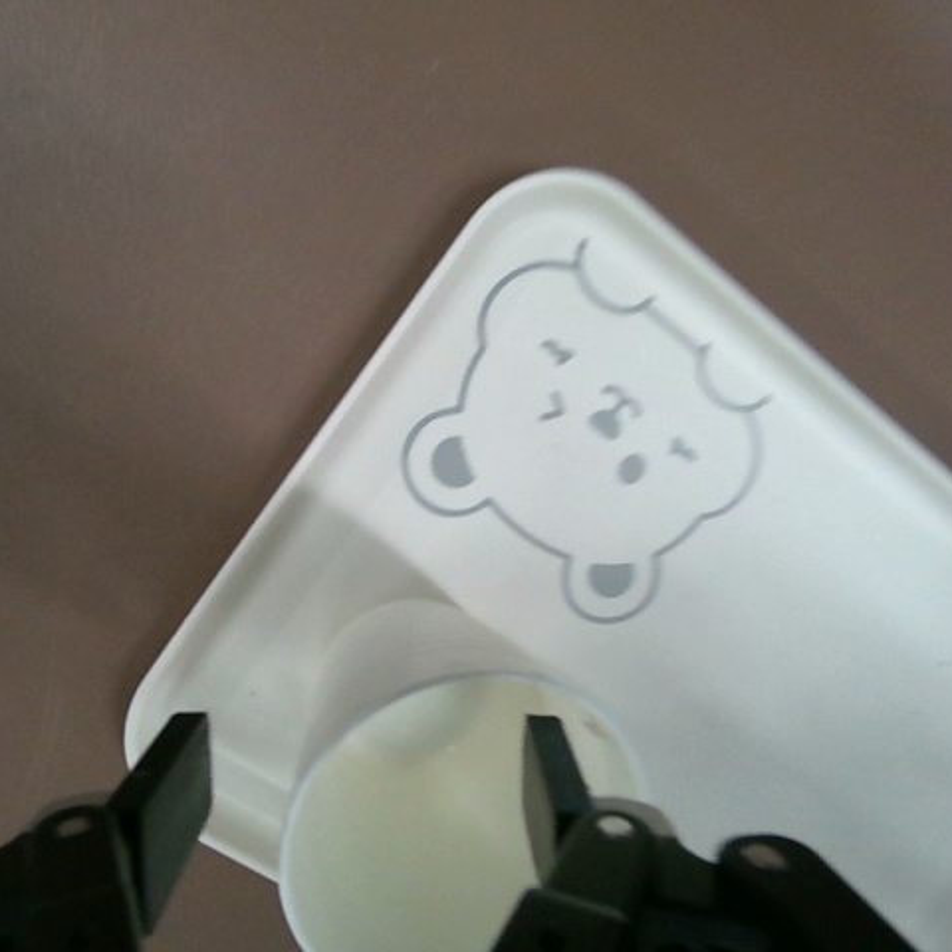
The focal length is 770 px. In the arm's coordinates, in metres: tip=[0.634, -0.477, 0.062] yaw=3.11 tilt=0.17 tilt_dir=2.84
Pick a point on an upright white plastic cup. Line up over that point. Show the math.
Upright white plastic cup: at (455, 802)
Spot straight below the gripper: (342, 660)
Offset right in the image ≈ 0.029 m
Offset up in the image ≈ -0.037 m
Image right, in the arm's axes = (cos(yaw), sin(yaw)) = (cos(3.11), sin(3.11)) = (-1.000, 0.032)
Image up, in the arm's axes = (-sin(yaw), cos(yaw)) = (-0.032, -1.000)
Move = offset right · image right + offset up · image up = 0.029 · (-1.000, 0.032) + (-0.037) · (-0.032, -1.000) = (-0.028, 0.038) m
New position = tip + move = (0.634, -0.477) + (-0.028, 0.038) = (0.606, -0.439) m
Distance to move = √((-0.028)² + 0.038²) = 0.047 m
Lined up before the move (within 0.02 m)? 0.047 ≥ 0.02, so no
